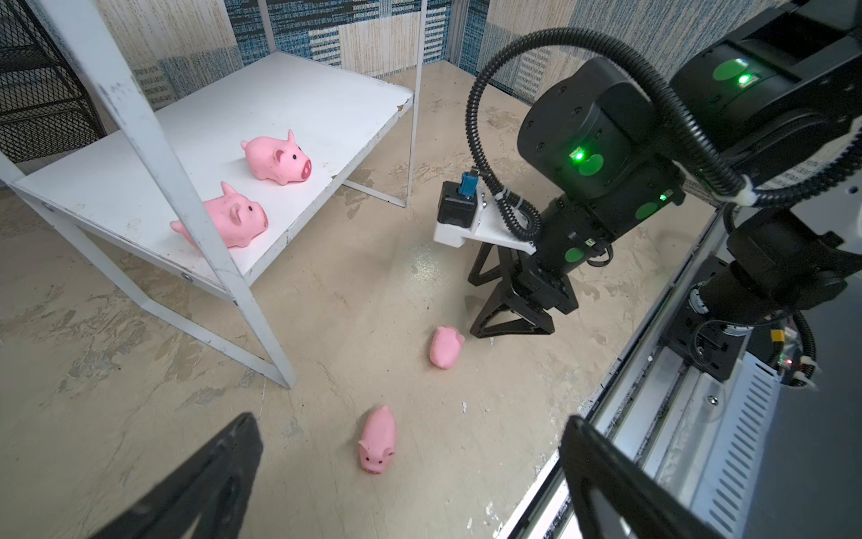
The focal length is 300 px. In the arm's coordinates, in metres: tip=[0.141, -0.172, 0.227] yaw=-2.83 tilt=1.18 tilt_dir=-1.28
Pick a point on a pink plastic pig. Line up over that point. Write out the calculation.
Pink plastic pig: at (238, 216)
Where the gripper would land: (394, 501)
Error right in the image ≈ -0.104 m
Error up in the image ≈ 0.118 m
Image right, in the arm's axes = (cos(yaw), sin(yaw)) = (cos(-2.83), sin(-2.83)) = (-0.952, -0.307)
Image up, in the arm's axes = (-sin(yaw), cos(yaw)) = (0.307, -0.952)
Move = error right × image right + error up × image up = -0.104 × (-0.952, -0.307) + 0.118 × (0.307, -0.952) = (0.135, -0.080) m
Target = tip + move = (0.141, -0.172) + (0.135, -0.080) = (0.276, -0.252) m
Distance to move = √(0.135² + (-0.080)²) = 0.157 m
Lined up before the move (within 0.02 m)? 0.157 ≥ 0.02, so no
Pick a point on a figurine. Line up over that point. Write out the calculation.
Figurine: at (447, 341)
Where the gripper would land: (394, 501)
Error right in the image ≈ 0.052 m
Error up in the image ≈ 0.129 m
Image right, in the arm's axes = (cos(yaw), sin(yaw)) = (cos(-2.83), sin(-2.83)) = (-0.952, -0.307)
Image up, in the arm's axes = (-sin(yaw), cos(yaw)) = (0.307, -0.952)
Move = error right × image right + error up × image up = 0.052 × (-0.952, -0.307) + 0.129 × (0.307, -0.952) = (-0.010, -0.139) m
Target = tip + move = (0.141, -0.172) + (-0.010, -0.139) = (0.131, -0.311) m
Distance to move = √((-0.010)² + (-0.139)²) = 0.139 m
Lined up before the move (within 0.02 m)? 0.139 ≥ 0.02, so no
